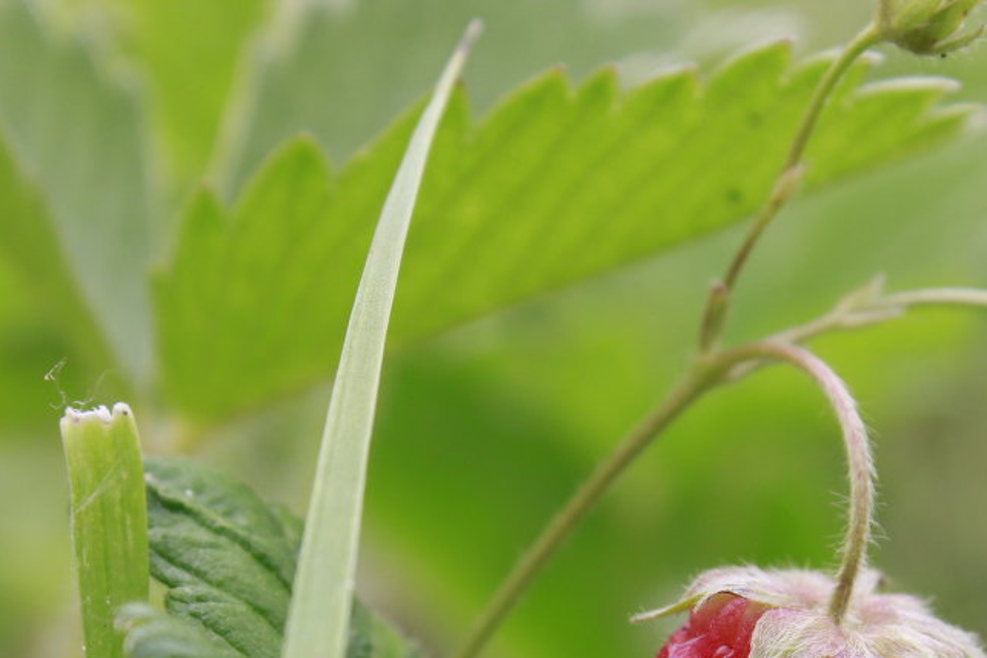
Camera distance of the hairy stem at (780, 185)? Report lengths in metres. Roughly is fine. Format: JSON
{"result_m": 0.11}
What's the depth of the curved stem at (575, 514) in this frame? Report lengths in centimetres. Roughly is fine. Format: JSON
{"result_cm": 12}
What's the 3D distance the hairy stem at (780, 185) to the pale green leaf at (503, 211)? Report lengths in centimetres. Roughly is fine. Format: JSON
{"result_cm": 2}
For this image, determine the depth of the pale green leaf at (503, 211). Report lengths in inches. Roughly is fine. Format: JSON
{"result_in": 5}
